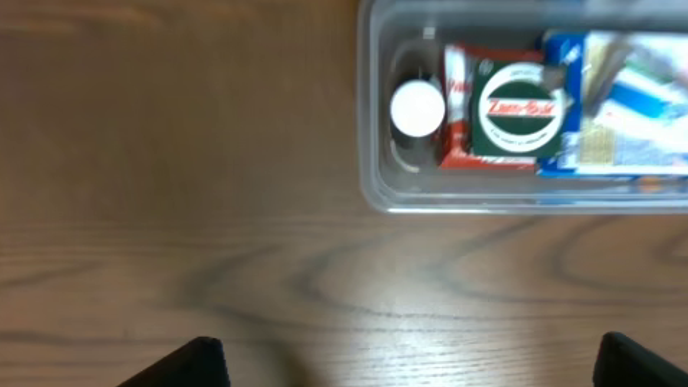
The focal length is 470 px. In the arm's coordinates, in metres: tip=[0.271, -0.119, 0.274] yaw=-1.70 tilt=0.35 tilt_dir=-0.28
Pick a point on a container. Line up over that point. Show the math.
Container: pixel (422, 13)
Spot straight below the gripper: (378, 202)
Offset right in the image ≈ 0.027 m
Offset up in the image ≈ 0.131 m
Image right, in the arm's axes = (cos(yaw), sin(yaw)) = (cos(-1.70), sin(-1.70)) = (-0.129, -0.992)
Image up, in the arm's axes = (-sin(yaw), cos(yaw)) = (0.992, -0.129)
Move = offset right · image right + offset up · image up = 0.027 · (-0.129, -0.992) + 0.131 · (0.992, -0.129) = (0.126, -0.044) m
Target = tip + move = (0.271, -0.119) + (0.126, -0.044) = (0.397, -0.163) m
Distance to move = √(0.126² + (-0.044)²) = 0.133 m
Lined up before moving (within 0.02 m)? 0.133 ≥ 0.02, so no
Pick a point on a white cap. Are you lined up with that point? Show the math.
White cap: pixel (416, 104)
Spot straight below the gripper: (378, 202)
Offset right in the image ≈ 0.021 m
Offset up in the image ≈ 0.066 m
Image right, in the arm's axes = (cos(yaw), sin(yaw)) = (cos(-1.70), sin(-1.70)) = (-0.129, -0.992)
Image up, in the arm's axes = (-sin(yaw), cos(yaw)) = (0.992, -0.129)
Move = offset right · image right + offset up · image up = 0.021 · (-0.129, -0.992) + 0.066 · (0.992, -0.129) = (0.063, -0.029) m
Target = tip + move = (0.271, -0.119) + (0.063, -0.029) = (0.334, -0.148) m
Distance to move = √(0.063² + (-0.029)²) = 0.069 m
Lined up (within 0.02 m)? 0.069 ≥ 0.02, so no
